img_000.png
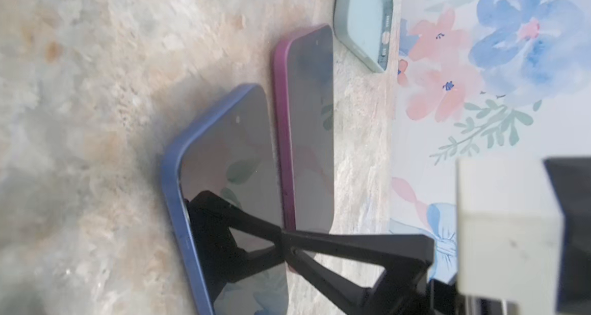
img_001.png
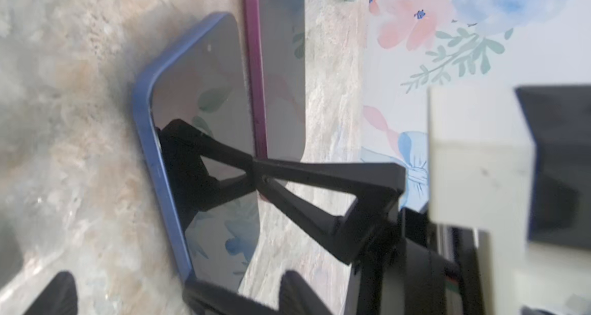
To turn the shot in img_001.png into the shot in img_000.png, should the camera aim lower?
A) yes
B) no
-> B
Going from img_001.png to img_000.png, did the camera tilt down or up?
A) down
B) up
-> B
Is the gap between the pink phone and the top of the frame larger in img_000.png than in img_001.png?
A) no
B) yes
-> B
